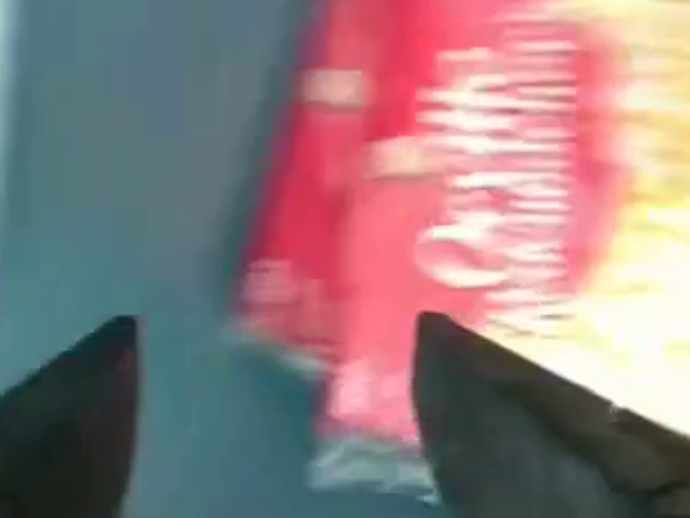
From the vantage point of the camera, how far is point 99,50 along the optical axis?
0.109m

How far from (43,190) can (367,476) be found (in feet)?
0.377

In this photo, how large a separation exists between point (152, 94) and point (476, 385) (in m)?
0.079

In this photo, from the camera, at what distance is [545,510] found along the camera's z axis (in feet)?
0.258

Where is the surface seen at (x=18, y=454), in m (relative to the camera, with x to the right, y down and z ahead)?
(-0.029, 0.017, 0.061)

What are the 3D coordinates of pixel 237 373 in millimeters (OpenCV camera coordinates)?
(-30, 31, 197)

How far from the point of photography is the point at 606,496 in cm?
6.9

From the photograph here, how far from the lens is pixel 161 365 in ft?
0.601

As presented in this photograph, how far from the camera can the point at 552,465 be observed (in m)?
0.076

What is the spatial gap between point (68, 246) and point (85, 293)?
16 mm

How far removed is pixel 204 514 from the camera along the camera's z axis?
0.174 meters

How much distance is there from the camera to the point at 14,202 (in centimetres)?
11.1

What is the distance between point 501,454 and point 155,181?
0.091 metres

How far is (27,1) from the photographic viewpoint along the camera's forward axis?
0.090m

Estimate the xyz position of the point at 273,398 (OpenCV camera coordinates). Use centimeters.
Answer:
(-2.0, 3.8, 19.7)

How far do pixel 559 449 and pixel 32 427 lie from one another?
0.166 ft

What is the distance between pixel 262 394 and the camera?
0.197 metres
